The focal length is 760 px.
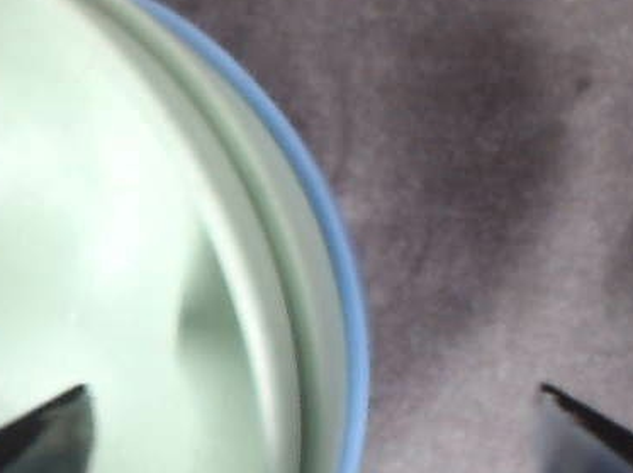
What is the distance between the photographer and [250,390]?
0.156 metres

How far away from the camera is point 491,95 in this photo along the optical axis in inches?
6.55

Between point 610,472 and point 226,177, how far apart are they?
6.5cm

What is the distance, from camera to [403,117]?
17.2 cm

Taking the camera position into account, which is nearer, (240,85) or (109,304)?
(240,85)

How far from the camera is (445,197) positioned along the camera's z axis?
171 mm

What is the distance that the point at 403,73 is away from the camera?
171 mm

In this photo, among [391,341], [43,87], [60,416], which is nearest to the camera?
[60,416]

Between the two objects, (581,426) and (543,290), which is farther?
(543,290)

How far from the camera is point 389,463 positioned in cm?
17.9

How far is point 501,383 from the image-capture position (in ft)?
0.559

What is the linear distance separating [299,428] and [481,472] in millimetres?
87

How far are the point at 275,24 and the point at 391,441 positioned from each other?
0.101m

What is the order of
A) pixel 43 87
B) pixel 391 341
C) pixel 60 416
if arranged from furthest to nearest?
pixel 391 341 > pixel 43 87 > pixel 60 416

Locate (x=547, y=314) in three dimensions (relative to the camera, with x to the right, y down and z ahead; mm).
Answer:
(50, 17, 167)

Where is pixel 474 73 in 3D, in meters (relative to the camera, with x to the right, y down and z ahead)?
(0.034, -0.035, 0.167)

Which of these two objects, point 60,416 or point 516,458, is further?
point 516,458

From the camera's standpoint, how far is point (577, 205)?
0.535 feet

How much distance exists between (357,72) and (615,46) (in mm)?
54

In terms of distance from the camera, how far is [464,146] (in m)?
0.169

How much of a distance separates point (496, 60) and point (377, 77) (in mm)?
26

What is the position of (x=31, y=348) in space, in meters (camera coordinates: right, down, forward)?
(-0.066, 0.026, 0.178)
